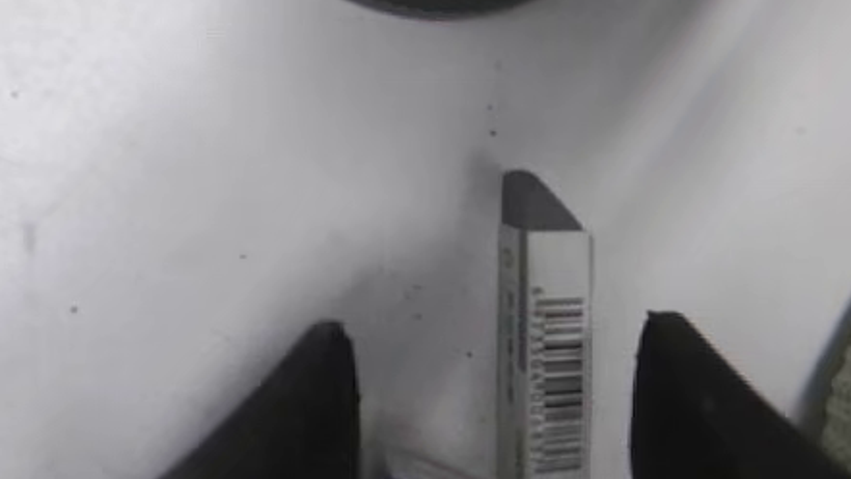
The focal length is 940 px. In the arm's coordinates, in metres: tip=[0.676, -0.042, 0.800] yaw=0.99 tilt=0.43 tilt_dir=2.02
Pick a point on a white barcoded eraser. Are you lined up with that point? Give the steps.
White barcoded eraser: pixel (547, 367)
Going straight down, the gripper lands at: (454, 345)
Gap right in the picture ≈ 0.011 m
Gap up in the picture ≈ -0.002 m
Picture right, in the arm's axes = (cos(yaw), sin(yaw)) = (cos(0.99), sin(0.99)) = (0.549, 0.836)
Picture up, in the arm's axes = (-sin(yaw), cos(yaw)) = (-0.836, 0.549)
Move = gap right * picture right + gap up * picture up = 0.011 * (0.549, 0.836) + (-0.002) * (-0.836, 0.549) = (0.008, 0.008) m
Goal = tip + move = (0.676, -0.042) + (0.008, 0.008) = (0.684, -0.034) m
Distance to move = sqrt(0.008^2 + 0.008^2) = 0.011 m
Lined up (within 0.02 m)? 0.011 < 0.02, so yes
